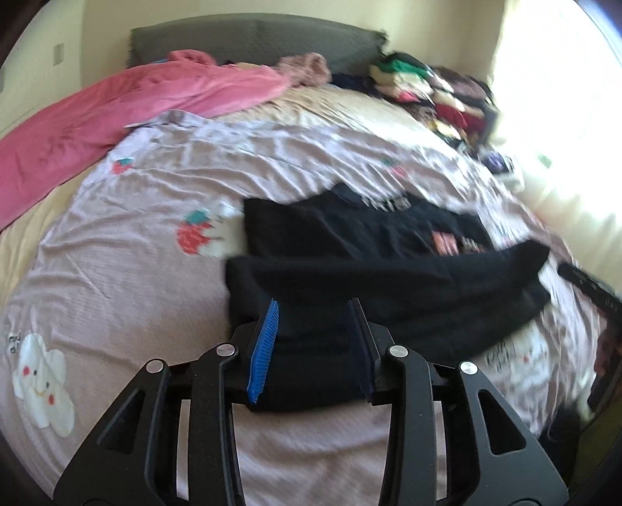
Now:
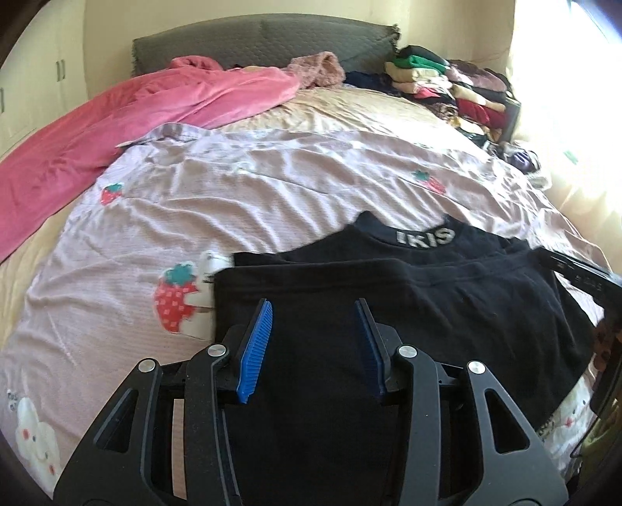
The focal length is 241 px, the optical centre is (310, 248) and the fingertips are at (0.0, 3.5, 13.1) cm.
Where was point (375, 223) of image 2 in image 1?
[346, 189]
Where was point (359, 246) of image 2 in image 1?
[333, 204]
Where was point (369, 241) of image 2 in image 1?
[340, 200]
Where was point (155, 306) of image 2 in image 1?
[176, 239]
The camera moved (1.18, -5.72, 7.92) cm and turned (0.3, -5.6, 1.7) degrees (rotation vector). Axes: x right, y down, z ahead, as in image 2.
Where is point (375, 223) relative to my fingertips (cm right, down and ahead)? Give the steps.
Same point in image 1: (346, 189)
Lens distortion: small
Without the rotation = (346, 189) rotated by (-0.3, 5.6, -1.7) degrees = (369, 188)
Disparity in y = 188 − 223 = -35 px
Pixels from centre = 188 − 248 = -60 px
Depth = (focal length × move down − pixels from centre × move ahead) / disparity = (241 × (-5.72) − (-60) × 7.92) / (-35) = (-1378.52 − (-475.2)) / (-35) = -903.32 / (-35) = 25.8 cm
Right of the camera ≈ 7.2 cm
Down from the camera ≈ -2.8 cm
Offset = (right, down, depth) − fingertips = (7.2, -2.8, 25.8) − (0.0, 3.5, 13.1) = (7.2, -6.3, 12.7) cm
If I closed now, would that point be between the fingertips? no
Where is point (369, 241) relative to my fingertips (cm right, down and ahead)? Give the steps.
Same point in image 1: (340, 200)
Lens distortion: small
Without the rotation = (340, 200) rotated by (-0.3, 5.6, -1.7) degrees = (363, 199)
Disparity in y = 199 − 241 = -42 px
Pixels from centre = 199 − 248 = -49 px
Depth = (focal length × move down − pixels from centre × move ahead) / disparity = (241 × (-5.72) − (-49) × 7.92) / (-42) = (-1378.52 − (-388.08)) / (-42) = -990.44 / (-42) = 23.6 cm
Right of the camera = (x − centre x) × depth / focal length = (369 − 310) × 23.6 / 241 = 5.8 cm
Down from the camera = (y − centre y) × depth / focal length = (241 − 248) × 23.6 / 241 = -0.7 cm
Offset = (right, down, depth) − fingertips = (5.8, -0.7, 23.6) − (0.0, 3.5, 13.1) = (5.8, -4.2, 10.5) cm
If I closed now, would that point be between the fingertips? no
